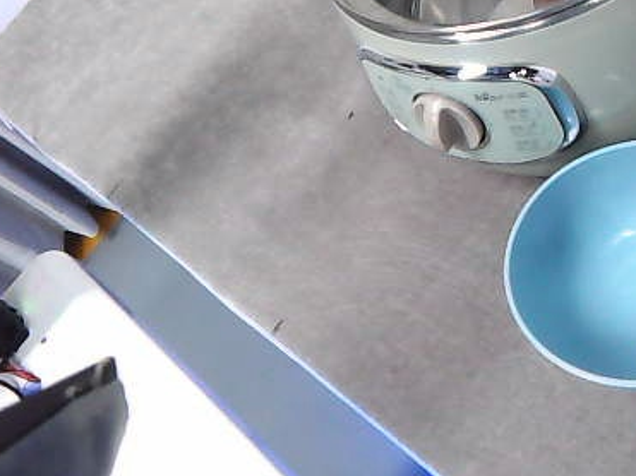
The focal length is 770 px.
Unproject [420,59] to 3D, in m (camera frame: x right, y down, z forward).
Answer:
(0.048, -0.083, 0.355)

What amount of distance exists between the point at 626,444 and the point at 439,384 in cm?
10.1

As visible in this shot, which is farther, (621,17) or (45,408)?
(621,17)

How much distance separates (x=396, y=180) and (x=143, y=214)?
0.21 metres

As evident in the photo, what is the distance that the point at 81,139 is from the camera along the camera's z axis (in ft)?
2.24

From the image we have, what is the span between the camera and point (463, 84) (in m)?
0.35

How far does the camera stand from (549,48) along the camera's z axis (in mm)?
320

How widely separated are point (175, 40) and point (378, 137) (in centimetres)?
25.6

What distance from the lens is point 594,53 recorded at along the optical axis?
32.1cm

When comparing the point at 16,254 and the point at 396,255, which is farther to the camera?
the point at 16,254

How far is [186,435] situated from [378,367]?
136 millimetres

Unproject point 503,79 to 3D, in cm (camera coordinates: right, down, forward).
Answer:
(8.2, -7.1, 33.6)

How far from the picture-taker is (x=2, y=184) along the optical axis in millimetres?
1650

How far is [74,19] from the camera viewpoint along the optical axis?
0.78 metres

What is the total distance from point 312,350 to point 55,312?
9.31 inches

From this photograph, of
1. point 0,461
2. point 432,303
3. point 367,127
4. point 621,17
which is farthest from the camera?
point 367,127

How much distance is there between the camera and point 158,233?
0.58 m

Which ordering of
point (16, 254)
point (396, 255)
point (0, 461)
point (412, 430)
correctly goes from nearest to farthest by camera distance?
point (0, 461) → point (412, 430) → point (396, 255) → point (16, 254)

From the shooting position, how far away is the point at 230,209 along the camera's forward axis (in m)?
0.55

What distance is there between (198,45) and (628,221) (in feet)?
1.36

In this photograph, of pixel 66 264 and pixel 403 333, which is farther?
pixel 66 264

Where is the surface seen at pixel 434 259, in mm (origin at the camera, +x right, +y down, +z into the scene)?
(68, 13, 449)

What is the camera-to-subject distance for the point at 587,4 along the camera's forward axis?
30.4cm
